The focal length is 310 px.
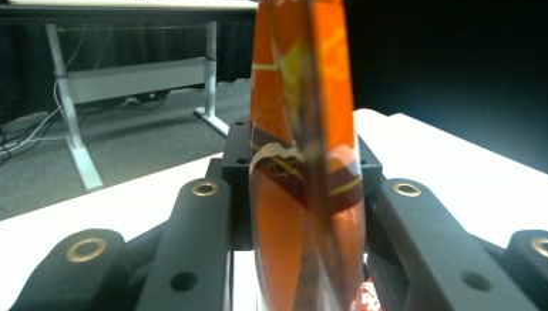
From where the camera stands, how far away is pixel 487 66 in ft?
2.930

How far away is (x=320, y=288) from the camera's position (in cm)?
7.0

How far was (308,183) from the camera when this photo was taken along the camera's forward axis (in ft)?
0.216

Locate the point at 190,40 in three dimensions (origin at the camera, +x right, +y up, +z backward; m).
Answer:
(-0.527, 0.718, -1.911)

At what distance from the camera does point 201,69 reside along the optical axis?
5.814 feet

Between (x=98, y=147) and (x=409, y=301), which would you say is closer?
(x=409, y=301)

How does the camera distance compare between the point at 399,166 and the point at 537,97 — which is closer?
the point at 399,166

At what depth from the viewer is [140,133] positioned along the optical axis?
174.0cm

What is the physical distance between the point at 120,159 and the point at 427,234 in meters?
1.652

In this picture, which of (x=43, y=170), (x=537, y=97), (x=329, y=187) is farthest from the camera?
(x=43, y=170)

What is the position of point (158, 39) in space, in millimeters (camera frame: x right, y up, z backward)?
(-676, 679, -1780)

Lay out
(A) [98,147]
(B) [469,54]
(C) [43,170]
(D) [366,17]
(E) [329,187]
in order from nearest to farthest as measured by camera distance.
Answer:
(E) [329,187]
(B) [469,54]
(D) [366,17]
(C) [43,170]
(A) [98,147]

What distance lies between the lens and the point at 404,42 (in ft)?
3.660

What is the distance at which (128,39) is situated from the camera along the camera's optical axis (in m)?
1.676

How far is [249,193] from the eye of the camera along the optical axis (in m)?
0.084

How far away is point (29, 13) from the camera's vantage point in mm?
748

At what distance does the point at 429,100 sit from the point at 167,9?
3.024 feet

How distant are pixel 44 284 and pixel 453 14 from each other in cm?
118.0

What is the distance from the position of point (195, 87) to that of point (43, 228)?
2.171m

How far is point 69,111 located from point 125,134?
1.165 ft

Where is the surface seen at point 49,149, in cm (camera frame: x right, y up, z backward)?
(-113.3, 3.2, -152.1)

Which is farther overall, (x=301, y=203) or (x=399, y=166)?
(x=399, y=166)

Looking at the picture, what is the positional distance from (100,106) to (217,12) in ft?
3.876
